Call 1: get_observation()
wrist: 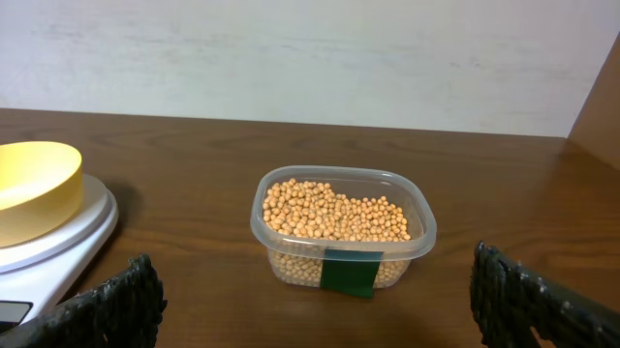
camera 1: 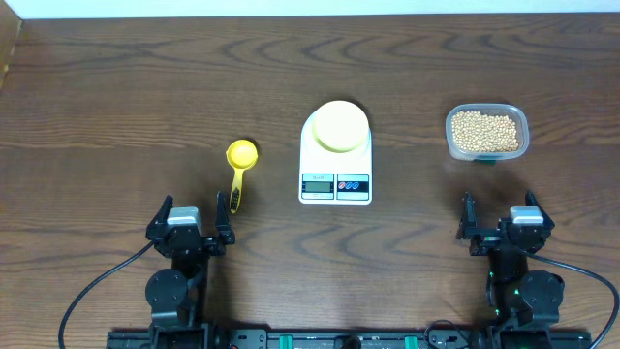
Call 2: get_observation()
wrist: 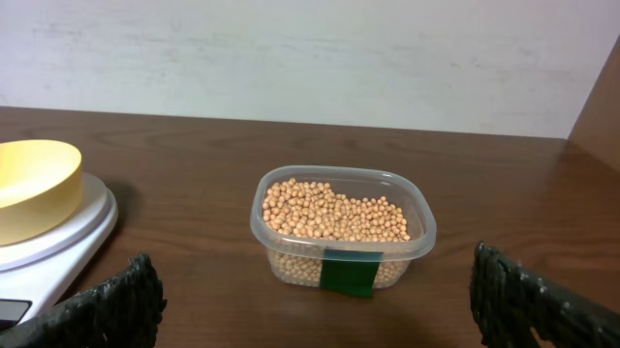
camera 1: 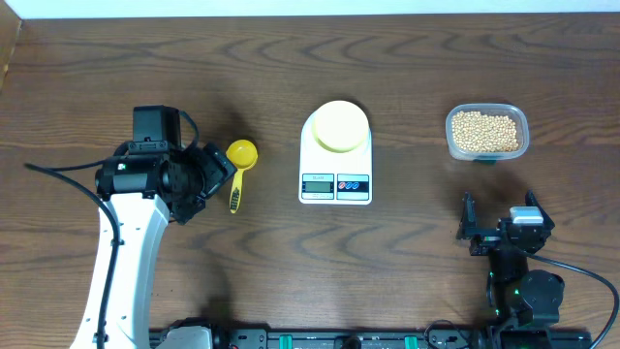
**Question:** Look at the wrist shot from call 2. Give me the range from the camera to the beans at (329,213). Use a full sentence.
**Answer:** From where the picture was taken, the beans at (329,213) is about 29.9 cm away.

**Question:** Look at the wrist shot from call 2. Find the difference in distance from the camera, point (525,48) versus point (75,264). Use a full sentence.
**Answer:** Subtracting the depth of point (75,264) from that of point (525,48) gives 29.3 cm.

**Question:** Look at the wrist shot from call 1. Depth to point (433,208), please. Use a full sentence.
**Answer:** From where the picture was taken, point (433,208) is about 41.4 cm away.

